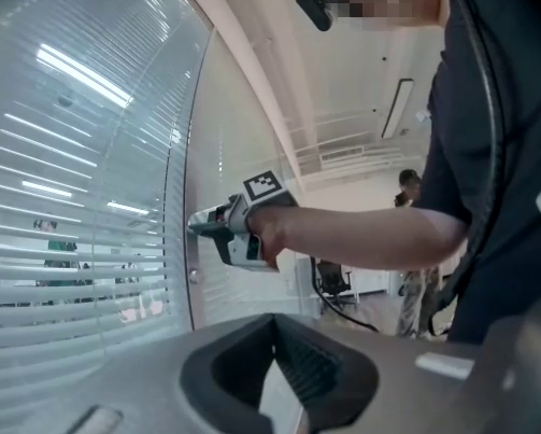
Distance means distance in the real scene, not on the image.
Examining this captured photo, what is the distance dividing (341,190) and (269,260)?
3.576 metres

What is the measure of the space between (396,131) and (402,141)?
1.808ft

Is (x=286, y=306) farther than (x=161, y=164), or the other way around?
(x=286, y=306)

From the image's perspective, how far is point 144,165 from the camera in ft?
0.820

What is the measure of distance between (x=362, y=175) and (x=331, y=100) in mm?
1741

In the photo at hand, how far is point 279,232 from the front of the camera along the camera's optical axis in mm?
228

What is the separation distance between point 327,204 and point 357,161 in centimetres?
105.3

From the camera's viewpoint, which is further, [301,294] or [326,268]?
[326,268]

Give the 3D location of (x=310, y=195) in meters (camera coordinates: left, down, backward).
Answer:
(-0.879, -0.483, -3.573)

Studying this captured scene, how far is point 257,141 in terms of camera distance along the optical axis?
935mm

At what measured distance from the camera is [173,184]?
30.9cm

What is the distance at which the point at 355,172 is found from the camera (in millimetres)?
3020

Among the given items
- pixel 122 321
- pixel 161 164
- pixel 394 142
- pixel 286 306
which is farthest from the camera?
pixel 394 142

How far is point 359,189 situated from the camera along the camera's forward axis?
3.271 meters

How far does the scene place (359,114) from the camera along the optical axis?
2.393m

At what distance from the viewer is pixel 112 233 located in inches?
7.00

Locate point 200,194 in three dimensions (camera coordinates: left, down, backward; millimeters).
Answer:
(171, -58, -381)

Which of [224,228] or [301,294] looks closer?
[224,228]

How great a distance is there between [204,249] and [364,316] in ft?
8.445

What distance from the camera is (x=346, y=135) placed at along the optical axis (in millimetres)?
2864

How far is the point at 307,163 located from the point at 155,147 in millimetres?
3496

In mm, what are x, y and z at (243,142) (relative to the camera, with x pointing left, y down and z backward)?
(121, -345, -722)

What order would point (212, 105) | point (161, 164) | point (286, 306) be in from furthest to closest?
point (286, 306), point (212, 105), point (161, 164)
